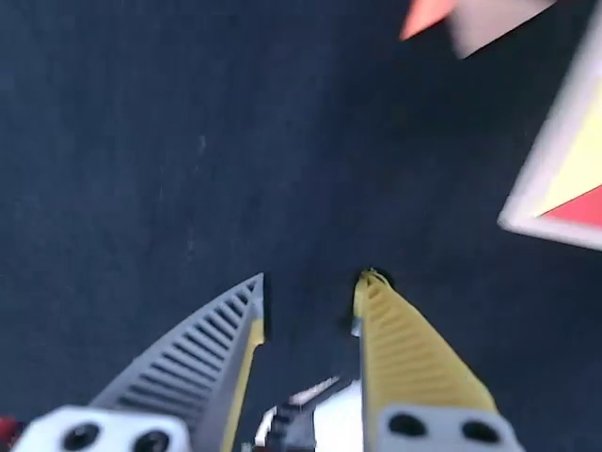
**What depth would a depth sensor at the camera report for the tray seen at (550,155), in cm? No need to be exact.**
19 centimetres.

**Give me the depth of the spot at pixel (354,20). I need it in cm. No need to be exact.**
17 centimetres.

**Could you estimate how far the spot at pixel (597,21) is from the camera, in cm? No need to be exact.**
17 centimetres.

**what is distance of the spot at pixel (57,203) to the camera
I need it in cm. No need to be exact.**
20 centimetres.

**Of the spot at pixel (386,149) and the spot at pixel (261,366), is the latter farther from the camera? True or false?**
True.

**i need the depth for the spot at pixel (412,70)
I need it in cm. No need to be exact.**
18 centimetres.

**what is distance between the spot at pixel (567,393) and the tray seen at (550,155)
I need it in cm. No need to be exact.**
17 centimetres.

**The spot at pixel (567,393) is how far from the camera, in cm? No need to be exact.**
27 centimetres.

